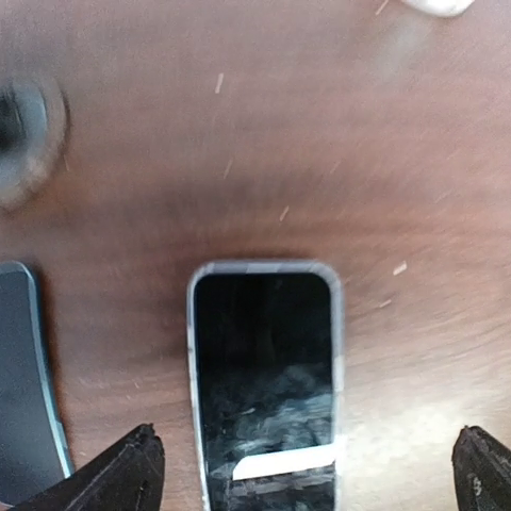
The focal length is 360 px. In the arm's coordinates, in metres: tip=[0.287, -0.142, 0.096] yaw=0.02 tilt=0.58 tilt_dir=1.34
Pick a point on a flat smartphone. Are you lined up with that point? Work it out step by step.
Flat smartphone: pixel (265, 363)
Going straight down, the gripper lands at: (282, 394)
Gap right in the picture ≈ -0.009 m
Gap up in the picture ≈ 0.016 m
Picture right, in the arm's axes = (cos(yaw), sin(yaw)) = (cos(0.02), sin(0.02)) = (1.000, 0.020)
Picture up, in the arm's axes = (-sin(yaw), cos(yaw)) = (-0.020, 1.000)
Move = gap right · picture right + gap up · picture up = -0.009 · (1.000, 0.020) + 0.016 · (-0.020, 1.000) = (-0.009, 0.016) m
New position = tip + move = (0.287, -0.142) + (-0.009, 0.016) = (0.278, -0.126) m
Length of the move = √((-0.009)² + 0.016²) = 0.018 m
Lined up (within 0.02 m)? 0.018 < 0.02, so yes
